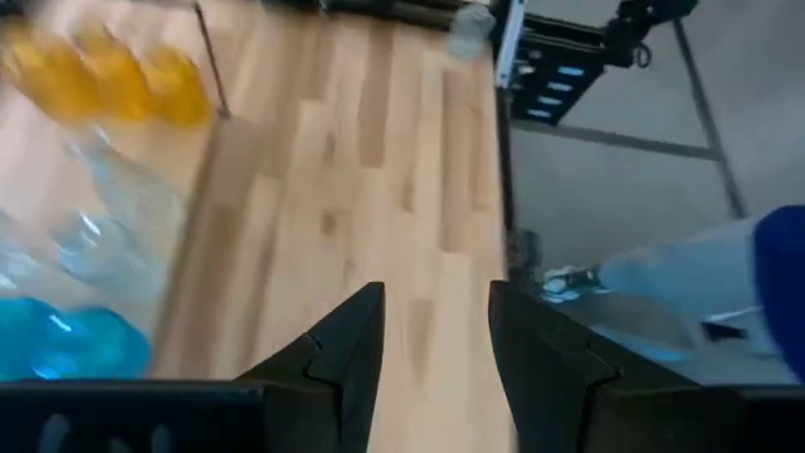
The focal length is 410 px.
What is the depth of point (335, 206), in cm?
56.5
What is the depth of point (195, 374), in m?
0.453
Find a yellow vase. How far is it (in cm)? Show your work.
Location: (183, 107)
Opposite edges: (160, 44), (189, 126)
Apparent span = √((189 − 160)² + (126 − 44)²) = 87 px
True span ≈ 9.8 cm
Distance = focal length × true span ÷ apparent span = 410 × 9.8 ÷ 87 = 46.2 cm
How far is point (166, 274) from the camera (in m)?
0.447
